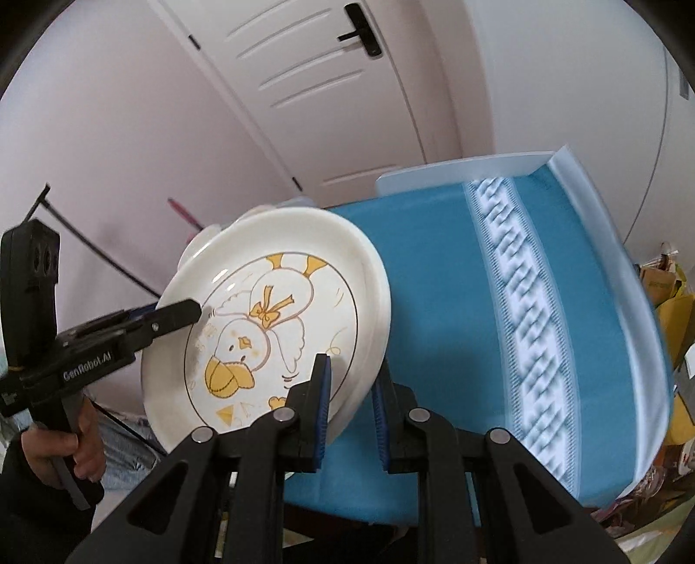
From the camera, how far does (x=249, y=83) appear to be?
90.9cm

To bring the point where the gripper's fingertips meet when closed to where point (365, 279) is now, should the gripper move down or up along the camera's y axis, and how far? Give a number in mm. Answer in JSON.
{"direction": "up", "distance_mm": 45}

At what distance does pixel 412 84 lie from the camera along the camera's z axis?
0.888 m

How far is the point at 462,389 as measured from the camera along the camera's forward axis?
0.690 ft

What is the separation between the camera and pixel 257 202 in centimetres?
125.4

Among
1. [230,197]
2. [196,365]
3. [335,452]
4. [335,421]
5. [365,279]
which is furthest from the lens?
[230,197]

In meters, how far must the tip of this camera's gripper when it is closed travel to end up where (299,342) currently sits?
0.036

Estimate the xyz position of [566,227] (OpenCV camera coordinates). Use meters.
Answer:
(0.262, -0.080, 0.231)

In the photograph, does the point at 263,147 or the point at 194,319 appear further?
the point at 263,147

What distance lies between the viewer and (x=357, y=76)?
0.883 metres

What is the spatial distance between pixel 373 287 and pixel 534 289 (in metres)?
0.204

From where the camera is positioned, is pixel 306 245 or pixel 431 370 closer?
pixel 306 245

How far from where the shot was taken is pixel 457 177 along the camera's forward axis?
317 millimetres

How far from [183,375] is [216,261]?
0.090 metres

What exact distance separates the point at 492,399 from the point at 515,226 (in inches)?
7.82

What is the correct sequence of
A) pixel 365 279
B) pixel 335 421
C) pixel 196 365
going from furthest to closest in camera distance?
pixel 196 365
pixel 365 279
pixel 335 421

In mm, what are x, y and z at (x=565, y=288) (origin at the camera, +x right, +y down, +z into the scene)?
(224, -7, 207)

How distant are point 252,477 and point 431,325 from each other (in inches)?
9.03

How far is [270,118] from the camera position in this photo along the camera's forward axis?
1.093 m

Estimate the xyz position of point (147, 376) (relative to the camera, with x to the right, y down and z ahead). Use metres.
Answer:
(-0.141, 0.058, 0.145)

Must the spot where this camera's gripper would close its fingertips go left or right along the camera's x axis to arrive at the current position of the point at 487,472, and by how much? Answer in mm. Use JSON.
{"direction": "right", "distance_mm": 38}

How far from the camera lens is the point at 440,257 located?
0.936 feet

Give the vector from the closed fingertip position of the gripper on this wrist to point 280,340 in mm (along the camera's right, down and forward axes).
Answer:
(-40, -10, 25)

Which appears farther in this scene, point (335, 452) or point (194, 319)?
point (335, 452)

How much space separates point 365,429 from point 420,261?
18.8 centimetres

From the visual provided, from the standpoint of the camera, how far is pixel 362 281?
0.137m

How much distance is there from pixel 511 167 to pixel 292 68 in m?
1.112
